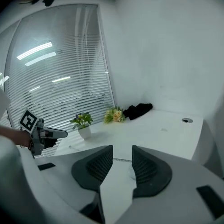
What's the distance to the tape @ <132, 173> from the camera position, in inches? Roughly 5.4 inches.
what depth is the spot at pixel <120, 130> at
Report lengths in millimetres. Roughly 380 millimetres.
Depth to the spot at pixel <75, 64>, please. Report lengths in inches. Roughly 19.9 inches.
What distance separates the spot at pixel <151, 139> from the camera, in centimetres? Roughly 23.6 centimetres.
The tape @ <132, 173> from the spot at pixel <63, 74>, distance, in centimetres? Roughly 73.4 centimetres.
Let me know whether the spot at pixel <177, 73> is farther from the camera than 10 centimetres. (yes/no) Yes.
